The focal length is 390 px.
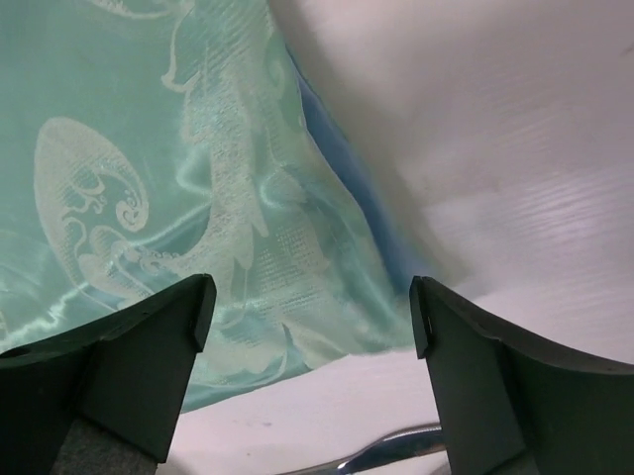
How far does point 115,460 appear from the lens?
8.7 centimetres

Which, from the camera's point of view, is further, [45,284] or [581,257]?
[45,284]

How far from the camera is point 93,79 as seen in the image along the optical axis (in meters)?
0.180

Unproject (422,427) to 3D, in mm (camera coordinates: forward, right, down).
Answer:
(240, 60, 120)

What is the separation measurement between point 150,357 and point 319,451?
0.218 m

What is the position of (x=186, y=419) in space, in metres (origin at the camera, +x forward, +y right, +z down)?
(0.293, -0.106, 0.140)

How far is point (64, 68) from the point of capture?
18.1cm

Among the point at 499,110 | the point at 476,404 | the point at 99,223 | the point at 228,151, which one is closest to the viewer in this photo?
the point at 476,404

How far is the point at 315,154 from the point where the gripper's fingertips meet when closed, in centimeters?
5.6

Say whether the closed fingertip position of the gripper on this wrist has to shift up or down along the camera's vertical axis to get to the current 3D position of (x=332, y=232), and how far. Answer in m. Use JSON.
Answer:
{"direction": "up", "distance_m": 0.020}

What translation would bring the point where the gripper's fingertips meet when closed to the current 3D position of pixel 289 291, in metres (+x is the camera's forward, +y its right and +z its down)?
(0.052, -0.013, 0.010)

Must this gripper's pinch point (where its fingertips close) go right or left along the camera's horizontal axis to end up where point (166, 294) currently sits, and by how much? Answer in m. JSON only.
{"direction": "left", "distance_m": 0.043}

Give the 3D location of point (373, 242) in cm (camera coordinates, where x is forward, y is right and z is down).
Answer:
(18.0, 2.2, 0.4)

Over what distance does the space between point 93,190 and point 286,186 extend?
11.3 centimetres

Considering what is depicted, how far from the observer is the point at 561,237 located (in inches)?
6.58

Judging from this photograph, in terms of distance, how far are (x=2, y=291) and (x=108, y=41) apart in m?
0.203

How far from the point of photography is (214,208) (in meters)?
0.200

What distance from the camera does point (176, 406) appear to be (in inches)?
4.78

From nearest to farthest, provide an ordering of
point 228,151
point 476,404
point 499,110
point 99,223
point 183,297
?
point 476,404
point 183,297
point 499,110
point 228,151
point 99,223

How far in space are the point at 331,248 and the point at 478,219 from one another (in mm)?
69

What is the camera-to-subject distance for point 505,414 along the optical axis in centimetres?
7.5

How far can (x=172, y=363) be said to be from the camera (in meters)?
0.118

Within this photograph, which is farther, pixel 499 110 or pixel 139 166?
pixel 139 166

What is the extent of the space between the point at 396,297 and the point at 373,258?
2.6 cm

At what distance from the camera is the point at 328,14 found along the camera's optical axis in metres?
0.149

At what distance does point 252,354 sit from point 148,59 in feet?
0.534

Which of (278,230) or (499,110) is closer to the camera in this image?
(499,110)
